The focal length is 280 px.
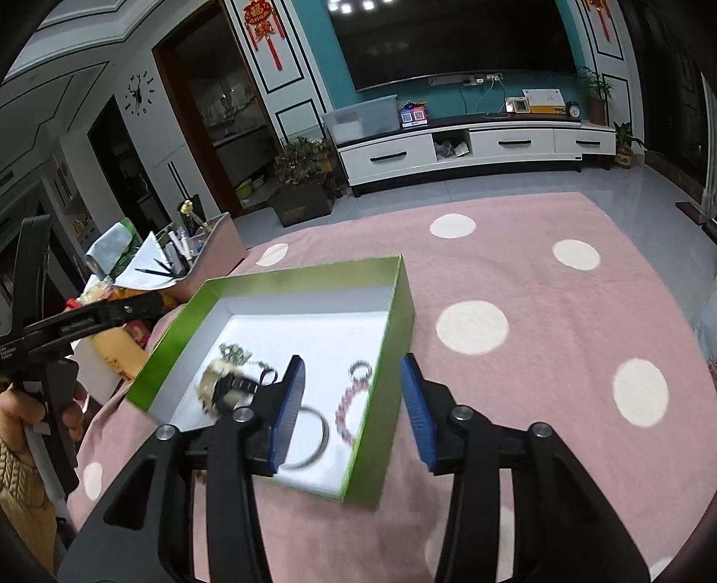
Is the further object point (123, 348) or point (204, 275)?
point (204, 275)

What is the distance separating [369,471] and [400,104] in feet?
6.46

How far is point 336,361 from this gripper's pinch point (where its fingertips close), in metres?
0.15

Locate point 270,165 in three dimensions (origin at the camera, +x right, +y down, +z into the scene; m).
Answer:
(-1.189, -1.779, 3.485)

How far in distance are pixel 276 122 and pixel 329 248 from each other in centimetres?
190.6

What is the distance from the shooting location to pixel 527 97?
1286 millimetres

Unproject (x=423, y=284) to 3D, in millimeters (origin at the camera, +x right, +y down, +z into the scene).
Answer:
(82, -8, 322)

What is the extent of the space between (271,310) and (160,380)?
0.18 metres

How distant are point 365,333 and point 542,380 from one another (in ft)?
0.60

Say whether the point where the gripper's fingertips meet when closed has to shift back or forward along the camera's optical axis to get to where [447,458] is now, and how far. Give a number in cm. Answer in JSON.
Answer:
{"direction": "back", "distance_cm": 6.9}

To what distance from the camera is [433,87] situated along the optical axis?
4.803 ft

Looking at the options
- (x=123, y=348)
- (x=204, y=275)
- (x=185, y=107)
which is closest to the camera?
(x=123, y=348)

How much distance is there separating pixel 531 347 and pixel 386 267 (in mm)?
160

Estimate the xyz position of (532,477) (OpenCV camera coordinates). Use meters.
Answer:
(0.048, 0.050, 0.049)

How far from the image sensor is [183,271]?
0.45 metres

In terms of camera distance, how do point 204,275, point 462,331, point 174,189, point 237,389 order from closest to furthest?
point 237,389, point 462,331, point 204,275, point 174,189

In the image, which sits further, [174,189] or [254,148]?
[254,148]

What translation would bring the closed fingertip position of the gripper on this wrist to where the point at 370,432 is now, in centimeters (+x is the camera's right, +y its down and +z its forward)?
(0.8, 4.6, 1.7)

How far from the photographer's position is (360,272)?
0.900ft

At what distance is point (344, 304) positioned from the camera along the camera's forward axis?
0.31m

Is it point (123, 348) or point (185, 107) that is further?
point (185, 107)

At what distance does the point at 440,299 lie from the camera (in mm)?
295

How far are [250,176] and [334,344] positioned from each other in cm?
345.4

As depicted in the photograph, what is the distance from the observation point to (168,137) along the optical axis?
1.94m

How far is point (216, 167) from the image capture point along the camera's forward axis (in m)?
2.34

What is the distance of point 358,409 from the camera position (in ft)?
0.73

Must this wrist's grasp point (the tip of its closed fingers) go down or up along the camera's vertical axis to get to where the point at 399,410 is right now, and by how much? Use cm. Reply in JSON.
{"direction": "down", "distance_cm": 6.2}
